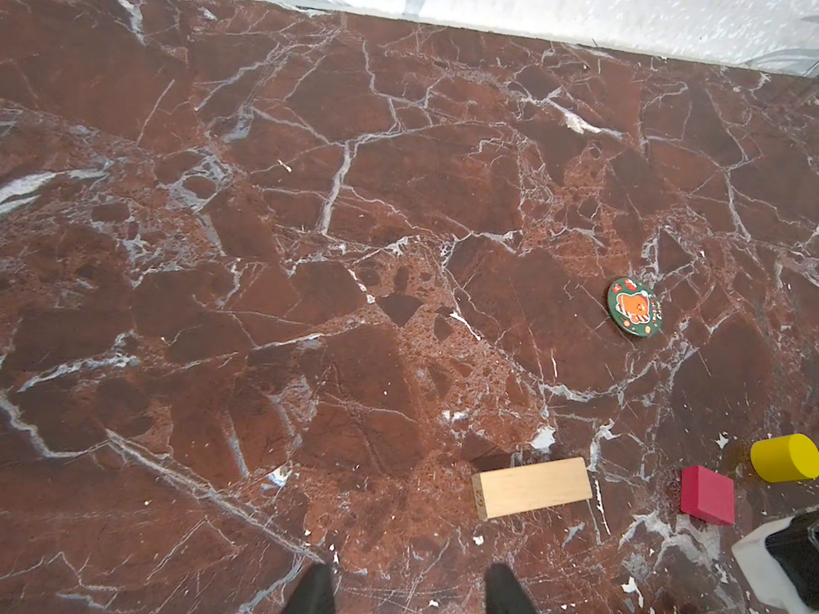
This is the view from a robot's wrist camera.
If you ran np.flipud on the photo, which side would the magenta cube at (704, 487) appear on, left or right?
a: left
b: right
b: right
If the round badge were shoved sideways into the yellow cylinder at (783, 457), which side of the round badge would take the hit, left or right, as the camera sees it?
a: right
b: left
a: right
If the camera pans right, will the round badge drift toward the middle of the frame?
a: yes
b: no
a: yes
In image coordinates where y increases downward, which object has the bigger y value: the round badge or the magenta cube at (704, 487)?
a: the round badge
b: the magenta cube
b: the magenta cube
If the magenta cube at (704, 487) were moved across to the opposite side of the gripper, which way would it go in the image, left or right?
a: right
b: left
b: left
